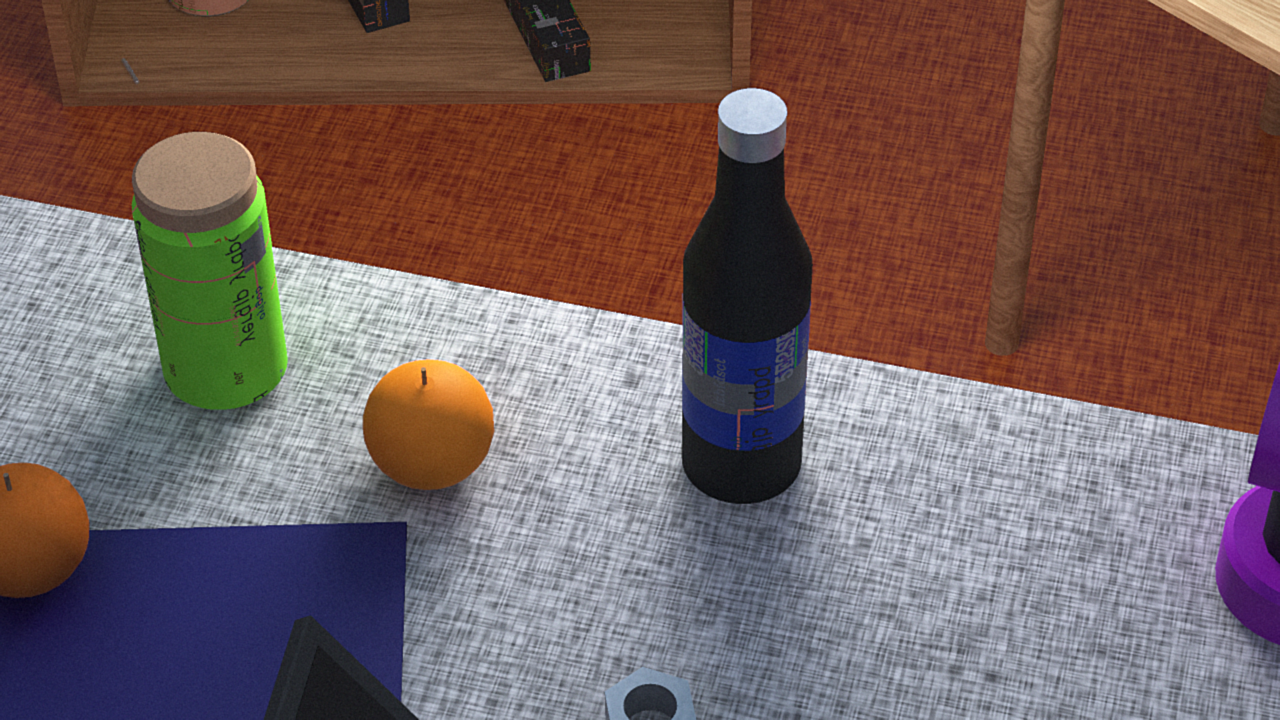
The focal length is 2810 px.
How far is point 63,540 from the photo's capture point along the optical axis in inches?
51.53

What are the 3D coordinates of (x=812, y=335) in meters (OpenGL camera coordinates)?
(0.144, 0.020, -2.343)

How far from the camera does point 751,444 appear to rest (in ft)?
4.422

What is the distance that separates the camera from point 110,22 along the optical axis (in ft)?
8.532

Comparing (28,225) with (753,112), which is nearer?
(753,112)

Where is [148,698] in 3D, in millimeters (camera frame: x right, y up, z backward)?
(-227, -156, -1298)

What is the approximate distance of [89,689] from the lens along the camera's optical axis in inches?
51.24

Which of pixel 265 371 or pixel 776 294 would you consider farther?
pixel 265 371

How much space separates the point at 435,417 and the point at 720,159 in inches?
8.01

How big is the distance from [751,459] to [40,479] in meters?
0.337

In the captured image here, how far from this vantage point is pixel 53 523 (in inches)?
51.39

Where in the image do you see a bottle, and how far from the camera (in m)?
[746,315], 1.283 m

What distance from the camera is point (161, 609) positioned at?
4.375 feet

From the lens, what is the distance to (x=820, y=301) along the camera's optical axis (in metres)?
2.370

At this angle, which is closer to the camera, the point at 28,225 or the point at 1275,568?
the point at 1275,568

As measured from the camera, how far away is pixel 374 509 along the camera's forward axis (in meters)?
1.379

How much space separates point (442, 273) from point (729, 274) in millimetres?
1142

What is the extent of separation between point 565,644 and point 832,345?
104.3 cm
